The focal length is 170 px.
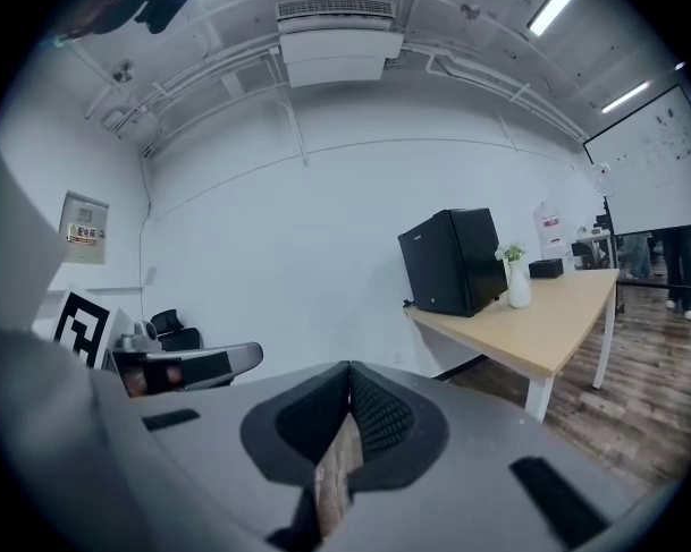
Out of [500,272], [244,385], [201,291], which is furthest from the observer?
[201,291]

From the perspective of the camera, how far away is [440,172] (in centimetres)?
129.7

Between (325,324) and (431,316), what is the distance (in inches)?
28.75

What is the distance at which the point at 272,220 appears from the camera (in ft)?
4.060

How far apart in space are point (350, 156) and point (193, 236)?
152.2 centimetres

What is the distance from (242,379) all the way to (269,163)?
183.5cm

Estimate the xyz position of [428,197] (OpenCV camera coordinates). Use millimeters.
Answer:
(692, -662, 1281)

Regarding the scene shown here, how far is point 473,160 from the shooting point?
1319mm

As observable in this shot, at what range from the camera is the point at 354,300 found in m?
1.231

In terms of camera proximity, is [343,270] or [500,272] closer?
[500,272]

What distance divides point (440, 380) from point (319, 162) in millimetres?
2133

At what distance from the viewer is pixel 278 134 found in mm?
1257

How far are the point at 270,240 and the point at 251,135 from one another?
3.696ft

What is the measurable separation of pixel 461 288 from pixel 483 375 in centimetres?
114.7

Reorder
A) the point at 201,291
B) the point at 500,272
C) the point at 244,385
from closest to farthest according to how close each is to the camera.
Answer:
the point at 244,385 < the point at 500,272 < the point at 201,291

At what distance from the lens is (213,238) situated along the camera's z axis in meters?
1.218

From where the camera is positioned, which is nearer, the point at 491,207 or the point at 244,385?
the point at 244,385

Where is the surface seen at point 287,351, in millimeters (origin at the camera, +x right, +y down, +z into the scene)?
(-443, 578, 1207)

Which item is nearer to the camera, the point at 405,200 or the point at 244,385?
the point at 244,385

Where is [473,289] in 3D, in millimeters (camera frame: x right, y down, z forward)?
(580, 60, 663)

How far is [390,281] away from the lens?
1.243 m

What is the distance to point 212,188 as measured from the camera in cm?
123.1

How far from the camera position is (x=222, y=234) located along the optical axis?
4.011 ft
